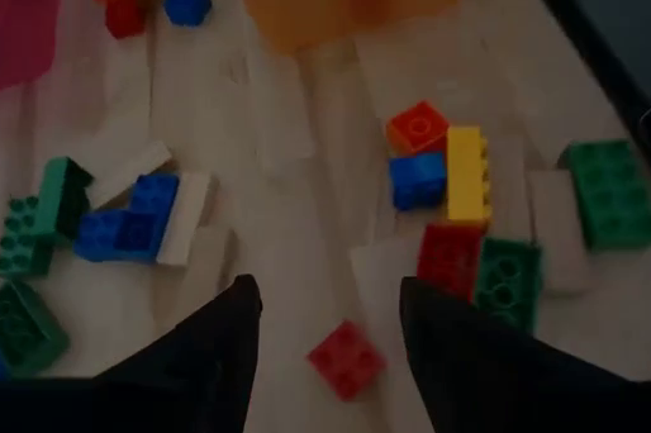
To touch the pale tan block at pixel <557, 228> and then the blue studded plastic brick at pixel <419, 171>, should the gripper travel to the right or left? left
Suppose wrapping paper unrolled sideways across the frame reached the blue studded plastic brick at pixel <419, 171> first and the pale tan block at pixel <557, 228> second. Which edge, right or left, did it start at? left
